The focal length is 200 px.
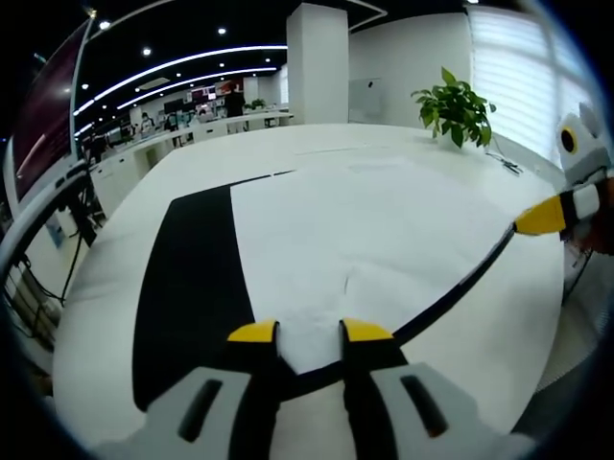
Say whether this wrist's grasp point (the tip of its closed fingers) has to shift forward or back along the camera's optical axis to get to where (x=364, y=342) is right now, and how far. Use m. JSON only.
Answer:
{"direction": "back", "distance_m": 0.036}

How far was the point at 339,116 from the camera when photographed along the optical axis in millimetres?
2665

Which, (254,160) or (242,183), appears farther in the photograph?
(254,160)

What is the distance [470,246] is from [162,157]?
11.735ft

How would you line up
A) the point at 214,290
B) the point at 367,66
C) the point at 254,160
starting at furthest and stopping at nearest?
1. the point at 367,66
2. the point at 254,160
3. the point at 214,290

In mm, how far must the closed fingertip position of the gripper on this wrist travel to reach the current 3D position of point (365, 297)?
41

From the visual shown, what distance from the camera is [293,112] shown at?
268.2cm

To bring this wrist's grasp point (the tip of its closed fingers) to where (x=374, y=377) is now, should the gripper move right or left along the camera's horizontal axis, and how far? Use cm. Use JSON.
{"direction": "right", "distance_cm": 1.8}

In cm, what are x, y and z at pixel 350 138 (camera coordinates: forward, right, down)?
(63.2, 14.1, -31.1)

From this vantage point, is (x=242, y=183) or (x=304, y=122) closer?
(x=242, y=183)

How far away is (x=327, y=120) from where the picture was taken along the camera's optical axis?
261.7 centimetres

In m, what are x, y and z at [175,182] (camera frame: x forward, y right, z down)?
(0.363, -0.294, -0.102)

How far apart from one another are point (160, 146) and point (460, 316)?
139.08 inches

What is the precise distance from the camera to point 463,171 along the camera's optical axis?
0.414 metres

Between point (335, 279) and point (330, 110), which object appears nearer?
point (335, 279)

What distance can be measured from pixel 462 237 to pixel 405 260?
0.089 meters

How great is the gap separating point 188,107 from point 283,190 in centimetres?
579.0

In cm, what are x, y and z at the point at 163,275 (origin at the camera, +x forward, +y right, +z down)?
(15.4, -14.1, 4.5)

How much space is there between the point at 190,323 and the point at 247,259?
0.076 metres

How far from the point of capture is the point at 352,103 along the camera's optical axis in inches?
121.92

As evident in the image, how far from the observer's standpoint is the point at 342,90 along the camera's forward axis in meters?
2.437

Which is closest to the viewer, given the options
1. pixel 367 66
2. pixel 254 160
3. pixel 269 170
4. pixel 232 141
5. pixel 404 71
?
pixel 269 170

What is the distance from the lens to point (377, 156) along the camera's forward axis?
1.452 ft

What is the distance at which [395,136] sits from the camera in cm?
74.7

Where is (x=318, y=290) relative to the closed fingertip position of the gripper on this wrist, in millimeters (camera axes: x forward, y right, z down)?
(26, 3, -14)

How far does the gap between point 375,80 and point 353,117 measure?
0.950 m

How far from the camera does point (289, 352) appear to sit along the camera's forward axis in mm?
104
